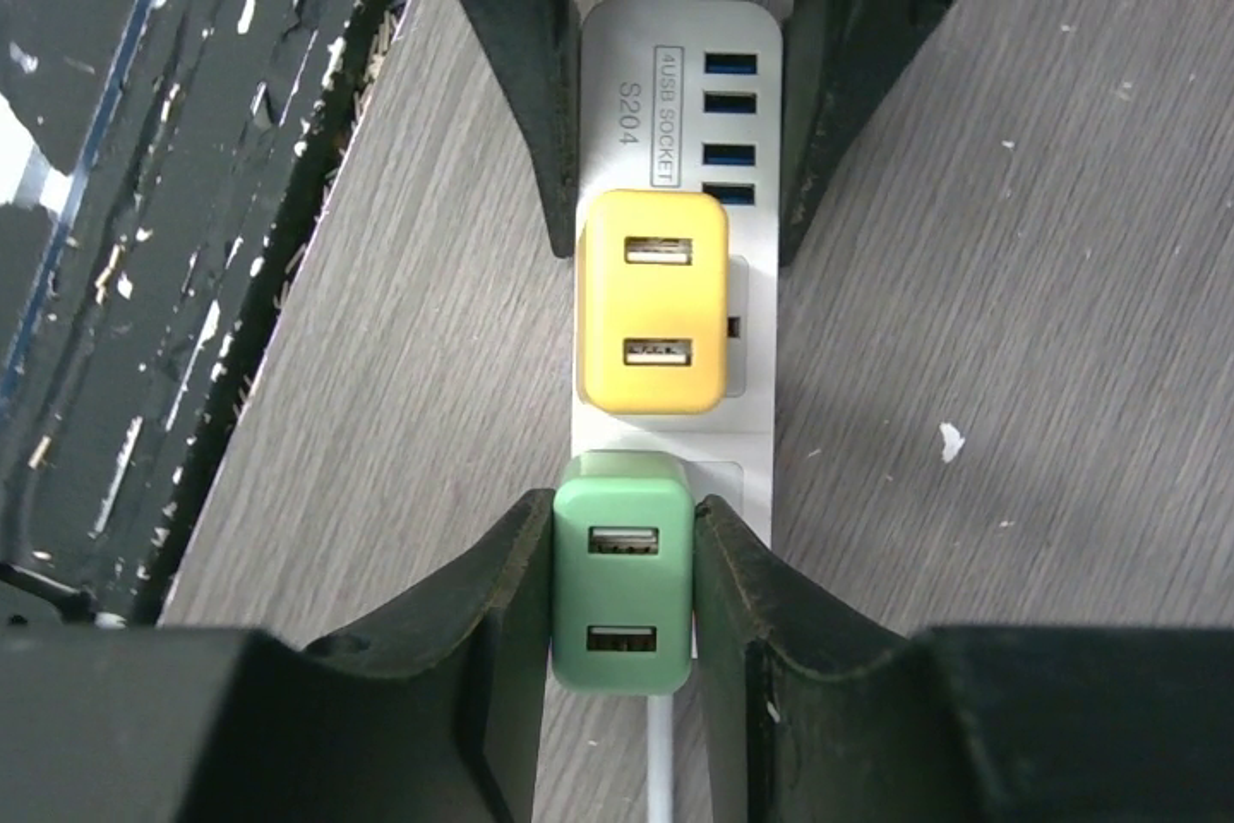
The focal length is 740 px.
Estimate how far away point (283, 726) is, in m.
0.04
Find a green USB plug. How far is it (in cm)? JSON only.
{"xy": [621, 498], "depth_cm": 13.0}
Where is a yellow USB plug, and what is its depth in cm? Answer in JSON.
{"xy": [652, 247], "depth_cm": 13.2}
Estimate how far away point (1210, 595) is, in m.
0.20
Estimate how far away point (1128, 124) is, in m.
0.20
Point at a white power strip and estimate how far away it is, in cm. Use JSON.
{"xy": [677, 55], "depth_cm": 17.5}
